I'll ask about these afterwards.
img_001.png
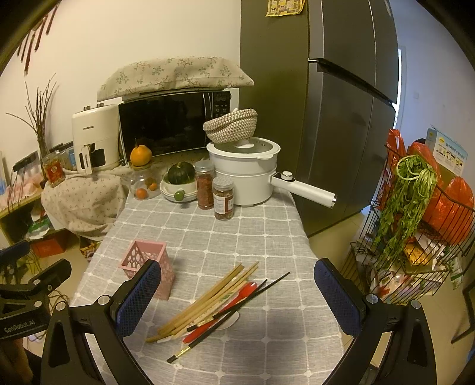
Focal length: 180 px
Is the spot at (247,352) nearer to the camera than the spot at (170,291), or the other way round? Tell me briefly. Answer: The spot at (247,352) is the nearer one.
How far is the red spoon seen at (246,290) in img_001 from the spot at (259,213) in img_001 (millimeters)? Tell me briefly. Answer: approx 267 mm
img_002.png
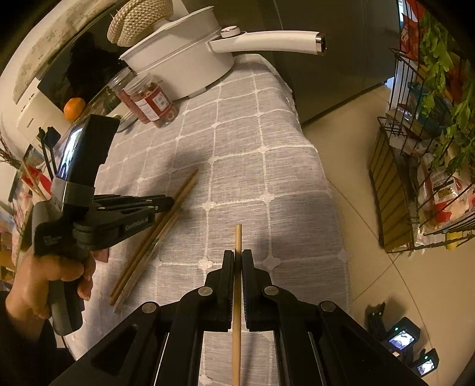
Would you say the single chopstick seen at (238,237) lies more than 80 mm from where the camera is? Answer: Yes
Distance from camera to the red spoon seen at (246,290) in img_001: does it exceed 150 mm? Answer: Yes
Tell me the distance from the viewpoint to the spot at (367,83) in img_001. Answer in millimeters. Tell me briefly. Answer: The depth is 505 mm.
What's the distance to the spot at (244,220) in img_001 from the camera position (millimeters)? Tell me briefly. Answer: It's roughly 532 mm from the lens.
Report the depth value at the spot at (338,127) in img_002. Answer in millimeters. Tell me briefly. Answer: The depth is 556 mm.
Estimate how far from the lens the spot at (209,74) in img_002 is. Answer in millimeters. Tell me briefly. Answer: The camera is 297 mm from the spot at (209,74) in img_002.
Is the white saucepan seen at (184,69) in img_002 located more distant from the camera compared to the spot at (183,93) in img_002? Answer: No
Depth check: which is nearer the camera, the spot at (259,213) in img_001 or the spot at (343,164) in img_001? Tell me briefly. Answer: Looks like the spot at (259,213) in img_001.
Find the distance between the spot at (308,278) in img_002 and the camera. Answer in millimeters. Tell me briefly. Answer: Its depth is about 151 mm.
